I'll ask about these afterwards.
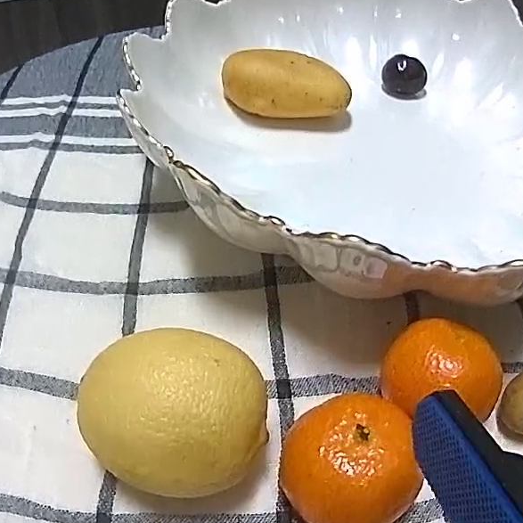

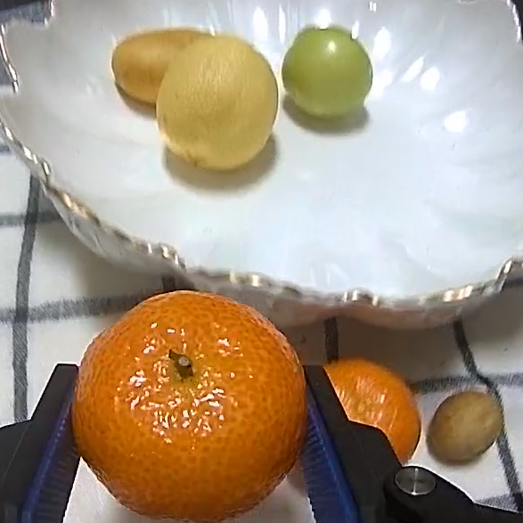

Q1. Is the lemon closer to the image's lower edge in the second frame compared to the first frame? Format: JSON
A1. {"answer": "no"}

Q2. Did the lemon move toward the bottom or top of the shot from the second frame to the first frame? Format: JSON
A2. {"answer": "bottom"}

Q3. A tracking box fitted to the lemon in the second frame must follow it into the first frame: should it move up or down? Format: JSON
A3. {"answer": "down"}

